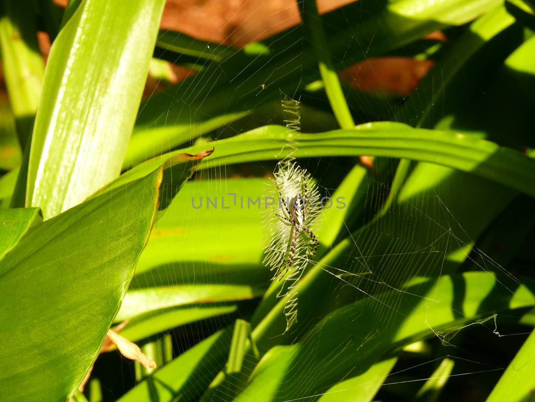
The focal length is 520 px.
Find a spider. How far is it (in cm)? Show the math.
Pixel: (296, 221)
Opposite edges: (279, 280), (299, 166)
Size in the image = √((299 − 279)² + (280 − 166)²) = 116 px
Actual size ≈ 4.0 cm
Depth = focal length × actual size ÷ size in the image = 520 × 4.0 ÷ 116 = 17.9 cm
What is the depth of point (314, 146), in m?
0.14
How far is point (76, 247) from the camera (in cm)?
10.0
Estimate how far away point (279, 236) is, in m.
0.17
